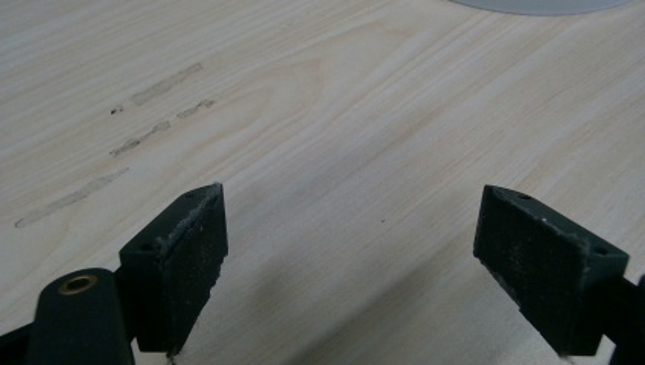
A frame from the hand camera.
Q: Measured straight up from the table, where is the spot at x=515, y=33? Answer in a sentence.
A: It's 0.000 m up.
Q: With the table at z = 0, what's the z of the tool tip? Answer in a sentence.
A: The drop is 0.019 m.
